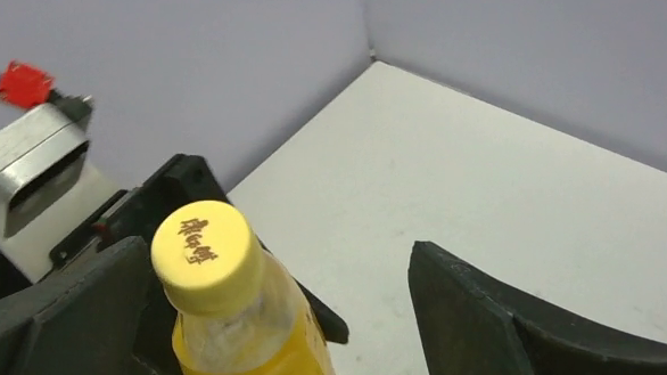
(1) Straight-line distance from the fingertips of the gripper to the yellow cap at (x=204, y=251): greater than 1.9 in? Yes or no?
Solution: no
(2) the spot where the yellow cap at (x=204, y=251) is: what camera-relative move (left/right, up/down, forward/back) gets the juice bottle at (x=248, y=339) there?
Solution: left: 0.4 in / up: 1.3 in / back: 0.8 in
